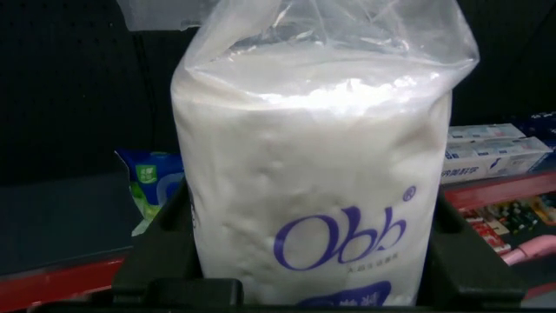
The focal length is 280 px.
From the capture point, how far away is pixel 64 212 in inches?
15.14

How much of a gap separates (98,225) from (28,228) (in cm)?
8.3

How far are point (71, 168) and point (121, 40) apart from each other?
240 mm

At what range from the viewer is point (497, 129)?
1.688 feet

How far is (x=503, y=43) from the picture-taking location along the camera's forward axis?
2.309 feet

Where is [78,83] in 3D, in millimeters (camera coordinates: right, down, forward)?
(-336, -127, 492)

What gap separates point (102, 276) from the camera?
1.128ft

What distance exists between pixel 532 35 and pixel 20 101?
113.0 centimetres

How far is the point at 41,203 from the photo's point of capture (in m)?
0.39

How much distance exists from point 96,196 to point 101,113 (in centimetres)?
19.3

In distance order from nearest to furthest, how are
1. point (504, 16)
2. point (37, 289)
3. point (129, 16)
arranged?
point (37, 289) < point (129, 16) < point (504, 16)

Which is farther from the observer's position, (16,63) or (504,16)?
(504,16)

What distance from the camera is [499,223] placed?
0.95m

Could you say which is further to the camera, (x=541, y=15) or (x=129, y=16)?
(x=541, y=15)

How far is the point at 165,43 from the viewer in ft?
1.60

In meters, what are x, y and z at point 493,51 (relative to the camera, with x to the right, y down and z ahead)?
(0.553, -0.266, 0.718)

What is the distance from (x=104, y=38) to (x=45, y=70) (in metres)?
0.11

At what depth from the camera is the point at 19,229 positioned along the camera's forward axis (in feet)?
1.19

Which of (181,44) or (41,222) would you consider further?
(181,44)

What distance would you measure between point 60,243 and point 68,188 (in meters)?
0.10

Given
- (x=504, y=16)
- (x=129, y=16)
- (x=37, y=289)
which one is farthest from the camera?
(x=504, y=16)

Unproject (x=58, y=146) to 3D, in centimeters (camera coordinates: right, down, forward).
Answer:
(-38.4, -1.9, 51.1)

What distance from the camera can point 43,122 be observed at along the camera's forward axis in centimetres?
50.5
